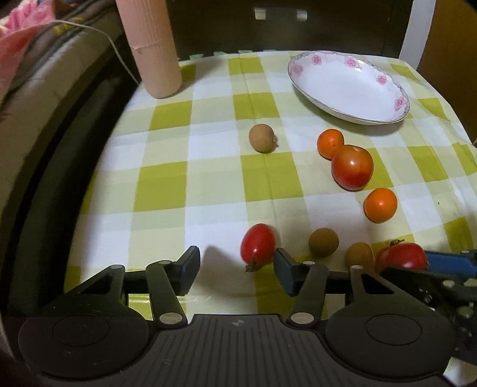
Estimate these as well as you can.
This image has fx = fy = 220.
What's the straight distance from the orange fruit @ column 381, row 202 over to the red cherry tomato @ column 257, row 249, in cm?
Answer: The distance is about 12.0 cm.
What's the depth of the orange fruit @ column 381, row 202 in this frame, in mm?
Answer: Roughly 170 mm.
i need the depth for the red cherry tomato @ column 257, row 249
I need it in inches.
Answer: It's roughly 6.3 in from the lens.
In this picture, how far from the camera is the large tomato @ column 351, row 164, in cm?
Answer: That's 18.1 cm.
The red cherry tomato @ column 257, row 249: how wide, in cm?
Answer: 2.6 cm, roughly.
